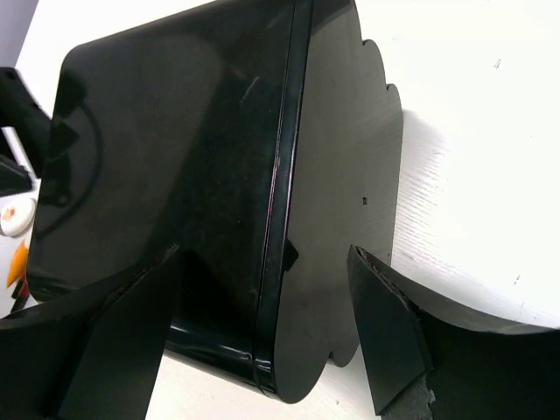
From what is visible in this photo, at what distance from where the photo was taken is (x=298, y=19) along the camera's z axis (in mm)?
136

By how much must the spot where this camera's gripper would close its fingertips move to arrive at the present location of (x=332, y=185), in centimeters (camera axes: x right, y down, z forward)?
(3.0, -3.0, 0.9)

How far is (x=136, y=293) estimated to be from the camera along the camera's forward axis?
0.100 metres

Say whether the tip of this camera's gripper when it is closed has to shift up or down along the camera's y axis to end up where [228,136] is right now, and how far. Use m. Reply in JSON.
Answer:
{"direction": "up", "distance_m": 0.050}

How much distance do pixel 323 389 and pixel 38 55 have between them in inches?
30.46

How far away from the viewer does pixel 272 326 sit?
4.90 inches

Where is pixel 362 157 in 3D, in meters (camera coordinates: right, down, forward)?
(0.047, -0.033, 0.195)

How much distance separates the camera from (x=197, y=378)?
1.210 ft

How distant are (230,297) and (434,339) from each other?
0.082 meters

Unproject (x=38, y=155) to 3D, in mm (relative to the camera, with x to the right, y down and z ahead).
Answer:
(-221, -55, 309)

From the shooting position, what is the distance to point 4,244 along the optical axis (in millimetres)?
632

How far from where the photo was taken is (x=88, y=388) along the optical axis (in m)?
0.077

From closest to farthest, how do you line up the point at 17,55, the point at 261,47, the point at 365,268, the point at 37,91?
1. the point at 365,268
2. the point at 261,47
3. the point at 37,91
4. the point at 17,55

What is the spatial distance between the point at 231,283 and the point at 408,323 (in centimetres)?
7.2

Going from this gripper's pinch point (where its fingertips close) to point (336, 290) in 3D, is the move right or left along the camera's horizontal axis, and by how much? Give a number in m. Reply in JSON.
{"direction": "right", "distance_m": 0.035}

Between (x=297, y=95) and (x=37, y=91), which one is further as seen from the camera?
(x=37, y=91)

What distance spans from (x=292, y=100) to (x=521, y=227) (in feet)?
0.678

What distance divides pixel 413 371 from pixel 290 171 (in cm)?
7.7

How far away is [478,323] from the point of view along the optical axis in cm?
7.0

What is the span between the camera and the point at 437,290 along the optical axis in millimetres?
263

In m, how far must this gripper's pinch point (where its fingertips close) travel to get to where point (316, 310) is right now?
0.034

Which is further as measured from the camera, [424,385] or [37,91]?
[37,91]

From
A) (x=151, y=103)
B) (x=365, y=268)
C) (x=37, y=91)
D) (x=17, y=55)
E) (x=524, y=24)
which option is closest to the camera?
(x=365, y=268)

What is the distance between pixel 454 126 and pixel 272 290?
0.740 ft

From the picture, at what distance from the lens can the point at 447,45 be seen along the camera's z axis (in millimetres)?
280

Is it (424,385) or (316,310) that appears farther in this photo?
(316,310)

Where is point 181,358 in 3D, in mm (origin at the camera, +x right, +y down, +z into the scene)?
(-44, 64, 151)
